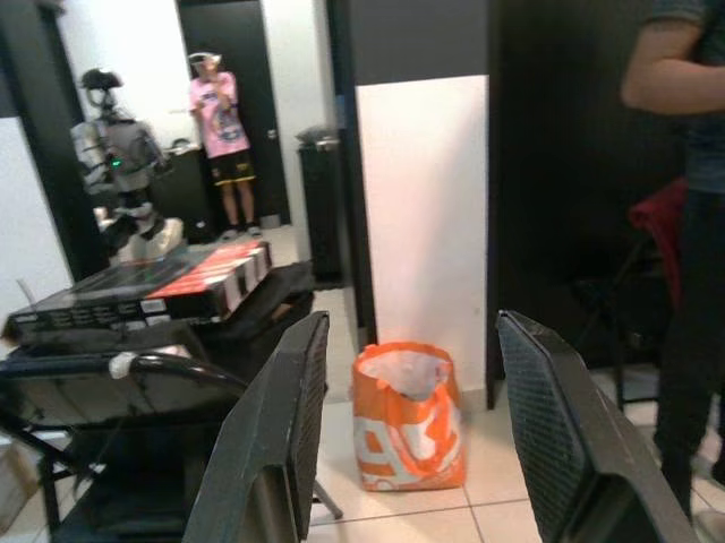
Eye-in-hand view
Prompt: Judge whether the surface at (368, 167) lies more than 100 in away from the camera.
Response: nope

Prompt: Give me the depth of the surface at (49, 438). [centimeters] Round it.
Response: around 72 cm

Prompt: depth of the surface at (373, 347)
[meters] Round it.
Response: around 1.22 m

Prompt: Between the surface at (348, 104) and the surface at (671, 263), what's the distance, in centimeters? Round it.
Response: around 80 cm

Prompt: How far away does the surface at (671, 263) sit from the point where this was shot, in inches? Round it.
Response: around 39 in

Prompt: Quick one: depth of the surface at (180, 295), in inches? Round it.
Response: around 27 in

